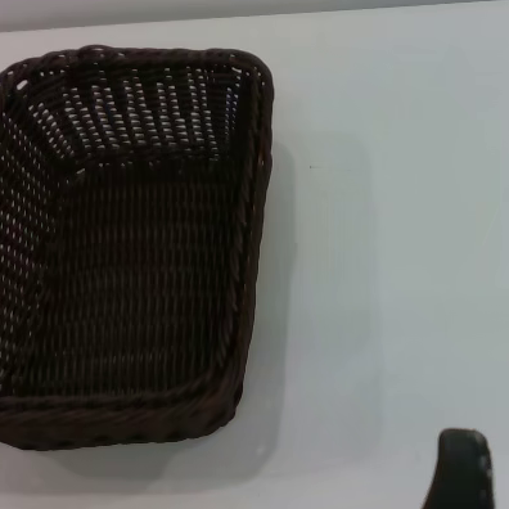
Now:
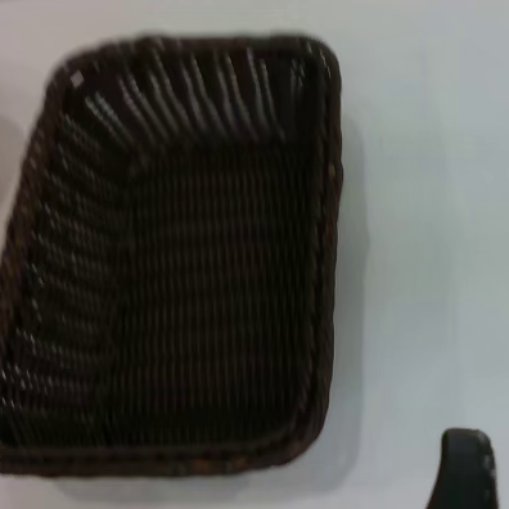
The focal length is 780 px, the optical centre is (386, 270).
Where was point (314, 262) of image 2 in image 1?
[240, 238]
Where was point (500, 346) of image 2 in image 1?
[420, 337]
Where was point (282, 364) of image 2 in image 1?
[204, 353]
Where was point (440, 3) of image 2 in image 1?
[371, 49]
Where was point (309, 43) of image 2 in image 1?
[244, 58]
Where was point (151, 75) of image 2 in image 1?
[93, 86]
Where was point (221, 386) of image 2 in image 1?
[141, 373]
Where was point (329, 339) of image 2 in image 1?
[251, 308]
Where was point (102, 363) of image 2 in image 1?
[20, 351]
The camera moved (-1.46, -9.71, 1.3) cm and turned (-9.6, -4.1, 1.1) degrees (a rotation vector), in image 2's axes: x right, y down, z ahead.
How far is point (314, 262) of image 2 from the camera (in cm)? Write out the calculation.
Same point in image 1: (240, 238)
Lens distortion: small
Without the rotation = (240, 238) rotated by (9.6, 4.1, -1.1) degrees = (293, 108)
Shift in y = 108 - 262 = -154 px
Pixels from centre = 108 - 270 = -162 px
Depth = (focal length * move down - pixels from centre * move ahead) / shift = (780 * (-9.71) - (-162) * 1.3) / (-154) = (-7573.8 - (-210.6)) / (-154) = -7363.2 / (-154) = 47.8 cm
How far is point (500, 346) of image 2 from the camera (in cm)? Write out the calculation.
Same point in image 1: (420, 337)
Lens distortion: small
Without the rotation = (420, 337) rotated by (9.6, 4.1, -1.1) degrees = (476, 205)
Shift in y = 205 - 346 = -141 px
Pixels from centre = 205 - 270 = -65 px
Depth = (focal length * move down - pixels from centre * move ahead) / shift = (780 * (-9.71) - (-65) * 1.3) / (-141) = (-7573.8 - (-84.5)) / (-141) = -7489.3 / (-141) = 53.1 cm
